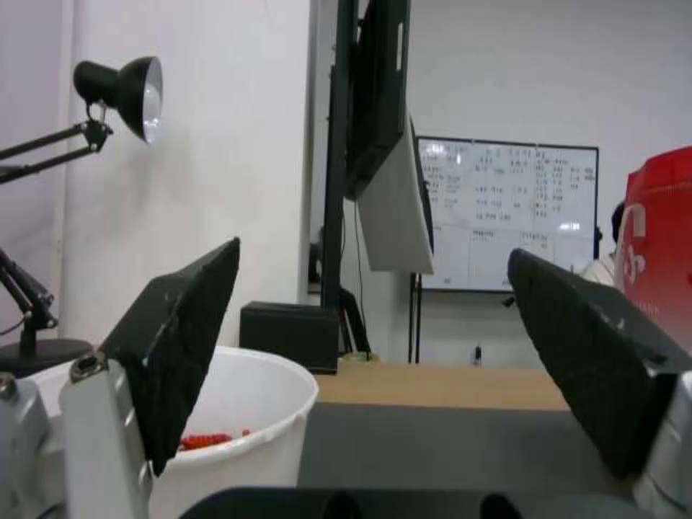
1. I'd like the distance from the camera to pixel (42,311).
It's about 66 centimetres away.
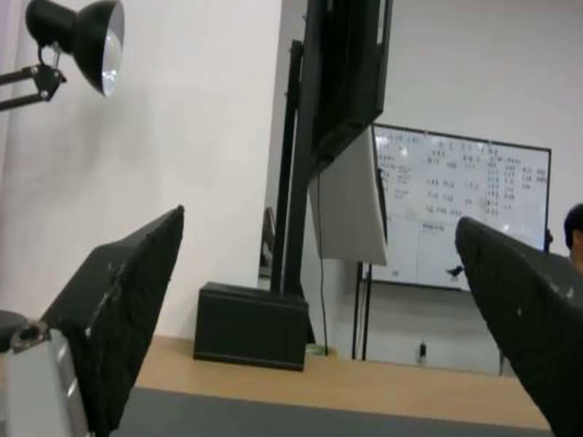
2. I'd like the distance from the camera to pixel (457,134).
It's about 294 centimetres away.
